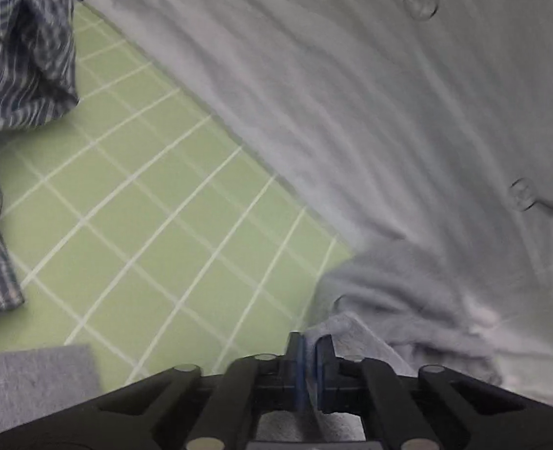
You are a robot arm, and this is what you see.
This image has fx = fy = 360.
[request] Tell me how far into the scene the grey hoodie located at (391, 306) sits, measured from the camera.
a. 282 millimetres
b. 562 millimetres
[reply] a
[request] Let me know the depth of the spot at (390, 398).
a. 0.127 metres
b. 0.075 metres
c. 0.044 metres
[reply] b
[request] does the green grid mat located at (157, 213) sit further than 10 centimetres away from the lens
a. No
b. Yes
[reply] b
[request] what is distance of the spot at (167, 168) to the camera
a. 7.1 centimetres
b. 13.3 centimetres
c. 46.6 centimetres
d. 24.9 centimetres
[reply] d
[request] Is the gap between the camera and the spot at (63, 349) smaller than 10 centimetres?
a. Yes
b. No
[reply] b
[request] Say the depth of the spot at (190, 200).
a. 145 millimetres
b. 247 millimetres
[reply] b
